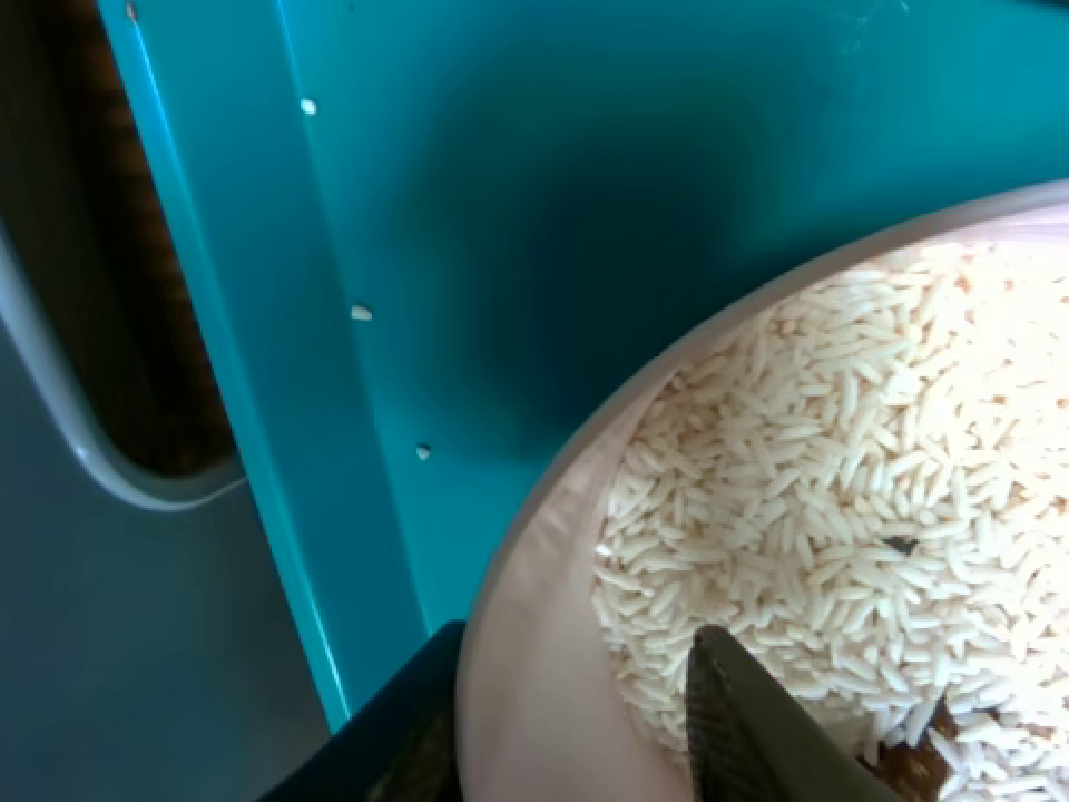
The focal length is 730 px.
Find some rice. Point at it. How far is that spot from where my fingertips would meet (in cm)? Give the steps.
Where the fingertips would meet: at (580, 663), depth ≈ 9.5 cm
Rice: at (923, 493), depth ≈ 9.4 cm
Forward = object depth - fingertip depth = 9.4 - 9.5 = -0.1 cm
Right of the fingertips ≈ 4.5 cm
Down from the fingertips ≈ -2.2 cm
Total distance = √(forward² + right² + down²) = √((-0.1)² + 4.5² + (-2.2)²) = 5.0 cm
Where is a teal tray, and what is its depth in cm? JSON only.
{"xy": [566, 163], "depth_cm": 9.9}
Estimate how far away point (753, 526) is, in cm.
9.9
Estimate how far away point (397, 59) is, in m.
0.097
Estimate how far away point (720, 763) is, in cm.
7.7
